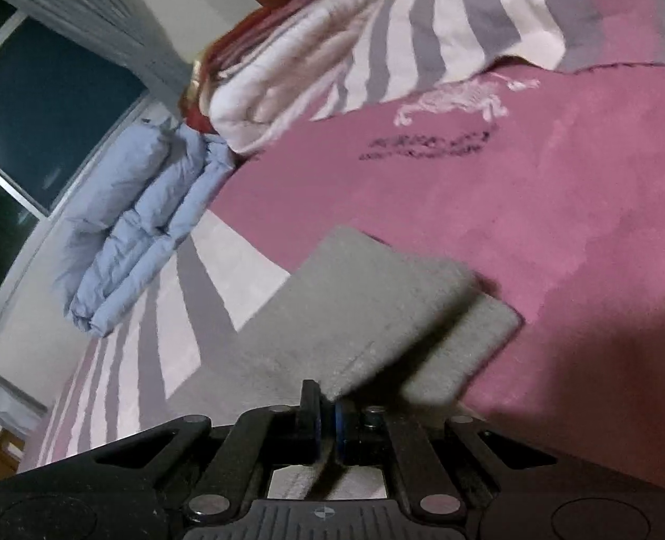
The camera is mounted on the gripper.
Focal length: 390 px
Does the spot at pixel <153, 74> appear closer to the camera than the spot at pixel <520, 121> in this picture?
no

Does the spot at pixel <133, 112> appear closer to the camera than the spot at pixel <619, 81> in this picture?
no

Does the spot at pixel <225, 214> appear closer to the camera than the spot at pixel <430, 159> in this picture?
no

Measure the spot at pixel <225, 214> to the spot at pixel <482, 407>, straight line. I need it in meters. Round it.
approx. 0.56 m

